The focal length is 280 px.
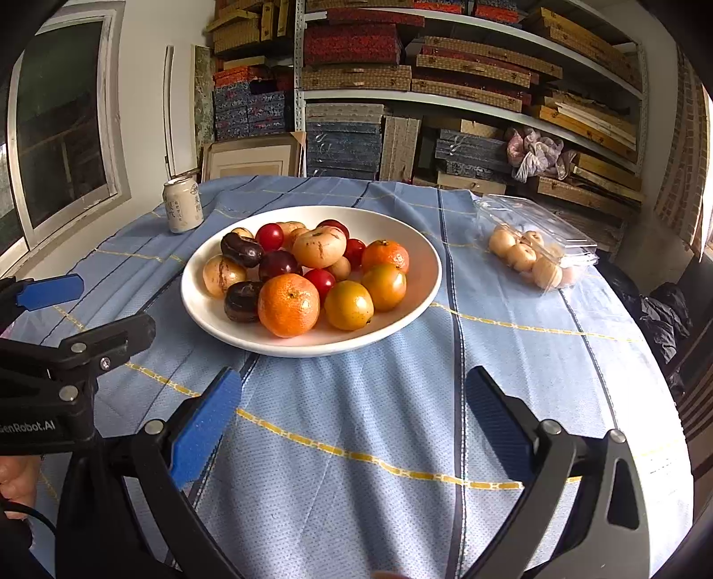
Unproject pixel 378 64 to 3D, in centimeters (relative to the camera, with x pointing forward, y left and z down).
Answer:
(91.6, -11.9, -103.8)

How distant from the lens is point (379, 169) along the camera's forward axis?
1.28 meters

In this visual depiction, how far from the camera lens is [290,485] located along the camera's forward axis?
125 millimetres

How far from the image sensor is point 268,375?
188 millimetres

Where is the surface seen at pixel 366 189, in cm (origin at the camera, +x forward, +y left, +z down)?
(56.8, -3.2, -22.6)

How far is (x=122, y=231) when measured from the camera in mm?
425

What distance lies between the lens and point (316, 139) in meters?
1.24

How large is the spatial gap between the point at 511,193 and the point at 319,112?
3.426ft

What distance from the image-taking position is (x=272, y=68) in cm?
127.4

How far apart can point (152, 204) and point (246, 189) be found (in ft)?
3.33

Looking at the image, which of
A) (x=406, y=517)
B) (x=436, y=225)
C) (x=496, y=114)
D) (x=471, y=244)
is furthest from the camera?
(x=496, y=114)

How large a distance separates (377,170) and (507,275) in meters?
1.14

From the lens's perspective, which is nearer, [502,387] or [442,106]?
[502,387]

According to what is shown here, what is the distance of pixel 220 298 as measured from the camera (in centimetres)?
23.7

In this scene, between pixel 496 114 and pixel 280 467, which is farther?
pixel 496 114

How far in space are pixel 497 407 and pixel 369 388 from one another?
0.374 ft

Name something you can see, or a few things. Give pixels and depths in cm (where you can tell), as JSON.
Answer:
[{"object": "clear plastic clamshell box", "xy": [534, 240]}, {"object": "white bowl", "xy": [419, 249], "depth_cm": 28.7}, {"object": "white drink can", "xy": [182, 205], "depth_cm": 36.7}]

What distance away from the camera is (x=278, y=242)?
0.28 meters
